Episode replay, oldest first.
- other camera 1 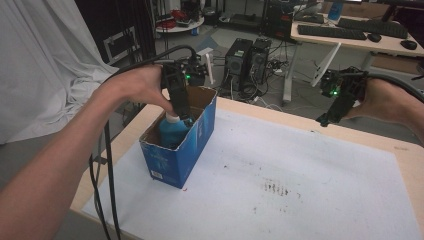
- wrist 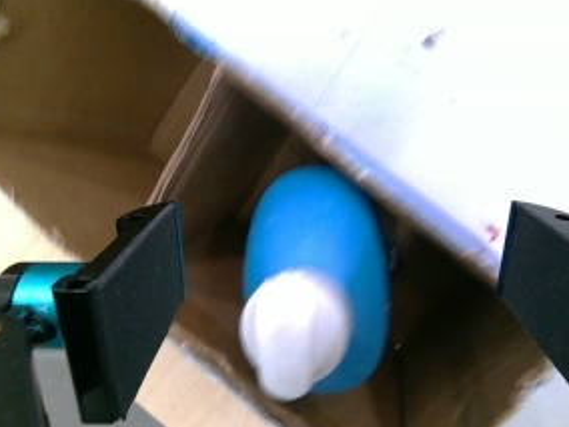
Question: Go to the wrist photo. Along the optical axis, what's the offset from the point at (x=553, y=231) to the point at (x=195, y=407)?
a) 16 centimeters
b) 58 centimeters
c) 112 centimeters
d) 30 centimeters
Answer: d) 30 centimeters

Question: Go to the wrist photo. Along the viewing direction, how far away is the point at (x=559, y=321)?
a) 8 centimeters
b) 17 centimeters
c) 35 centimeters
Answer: a) 8 centimeters

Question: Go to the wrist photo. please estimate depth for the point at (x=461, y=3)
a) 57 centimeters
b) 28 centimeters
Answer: b) 28 centimeters

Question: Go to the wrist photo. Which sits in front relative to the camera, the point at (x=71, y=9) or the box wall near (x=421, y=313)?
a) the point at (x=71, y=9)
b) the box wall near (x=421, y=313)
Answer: a) the point at (x=71, y=9)

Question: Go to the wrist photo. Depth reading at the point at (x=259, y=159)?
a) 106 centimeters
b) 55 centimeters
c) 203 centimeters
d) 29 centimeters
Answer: d) 29 centimeters

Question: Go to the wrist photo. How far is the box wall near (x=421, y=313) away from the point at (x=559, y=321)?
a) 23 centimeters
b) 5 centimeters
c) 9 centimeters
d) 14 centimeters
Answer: a) 23 centimeters

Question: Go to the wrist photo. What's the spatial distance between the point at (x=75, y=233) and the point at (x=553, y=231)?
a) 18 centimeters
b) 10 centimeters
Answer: a) 18 centimeters

